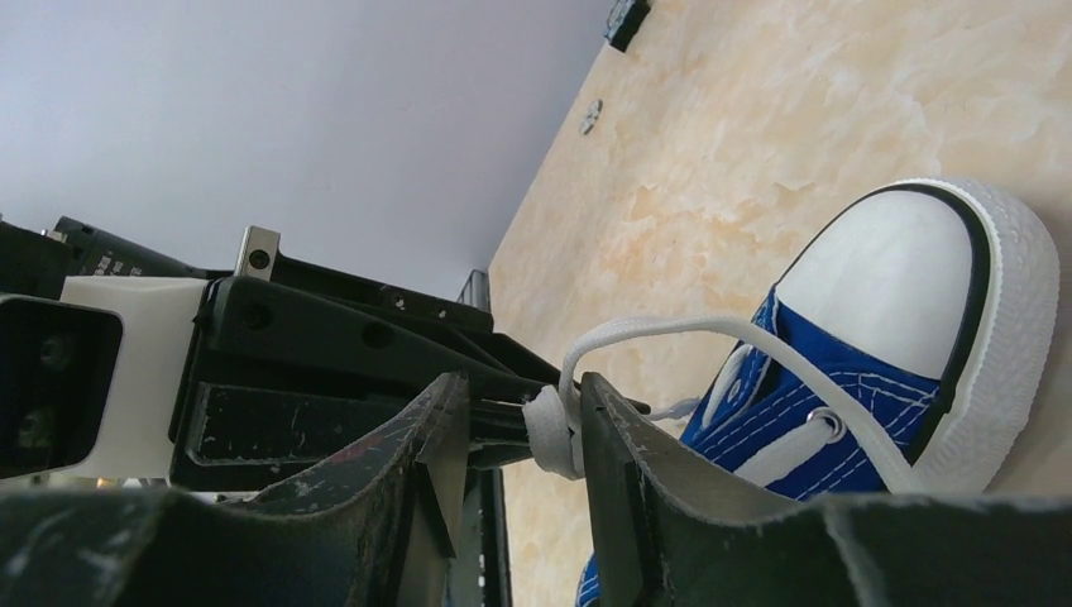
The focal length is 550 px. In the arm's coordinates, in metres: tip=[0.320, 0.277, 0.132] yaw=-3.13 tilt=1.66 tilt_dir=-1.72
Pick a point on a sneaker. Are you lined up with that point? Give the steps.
Sneaker: pixel (905, 312)
Where the gripper would land if lowered straight down: (558, 397)
Gap right in the picture ~ 0.068 m
Gap up in the picture ~ 0.005 m
Picture right, in the arm's axes = (cos(yaw), sin(yaw)) = (cos(-3.13), sin(-3.13)) = (-1.000, -0.012)
Picture up, in the arm's axes = (-sin(yaw), cos(yaw)) = (0.012, -1.000)
Move = gap right * picture right + gap up * picture up = 0.068 * (-1.000, -0.012) + 0.005 * (0.012, -1.000) = (-0.068, -0.006) m
New position = tip + move = (0.320, 0.277) + (-0.068, -0.006) = (0.252, 0.271) m
Distance to move = sqrt((-0.068)**2 + (-0.006)**2) = 0.068 m
Lined up (within 0.02 m)? 0.068 >= 0.02, so no
